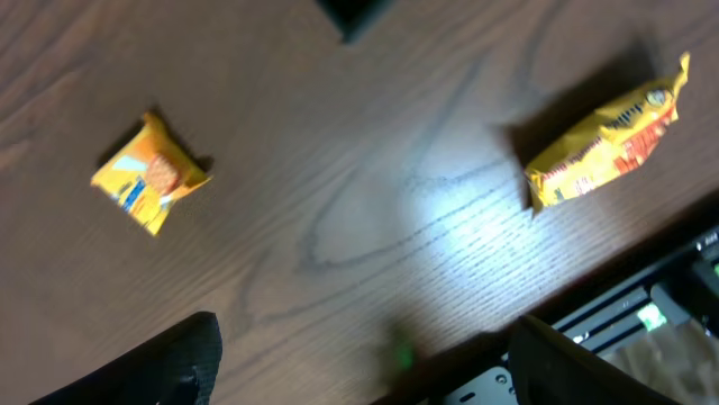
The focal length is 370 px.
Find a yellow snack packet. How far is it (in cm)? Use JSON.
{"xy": [151, 174], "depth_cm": 24.8}
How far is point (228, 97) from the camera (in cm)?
25.3
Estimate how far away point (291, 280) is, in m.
0.31
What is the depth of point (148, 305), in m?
0.33
